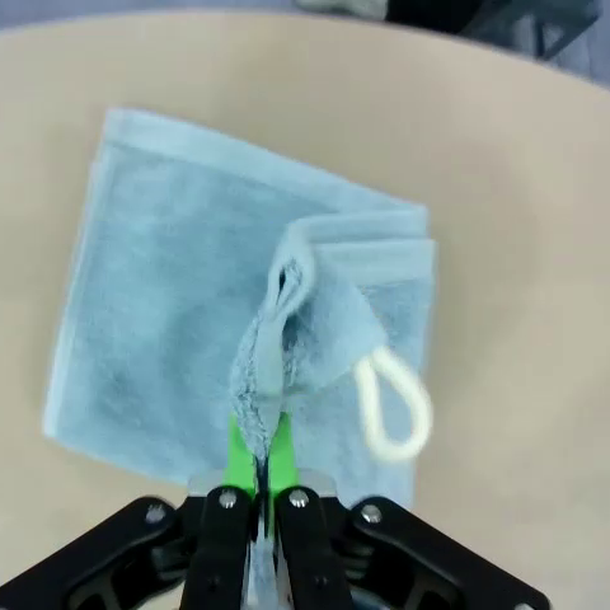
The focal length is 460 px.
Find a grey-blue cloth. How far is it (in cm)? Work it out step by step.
Pixel: (187, 331)
Opposite edges: (72, 278), (423, 350)
Size in the image = sqrt((423 - 72)**2 + (350 - 278)**2) = 358 px
True size ~ 19.7 cm
Depth = focal length * true size / size in the image = 460 * 19.7 / 358 = 25.3 cm
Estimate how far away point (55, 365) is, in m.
0.243
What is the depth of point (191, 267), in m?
0.236
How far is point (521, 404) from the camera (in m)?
0.258
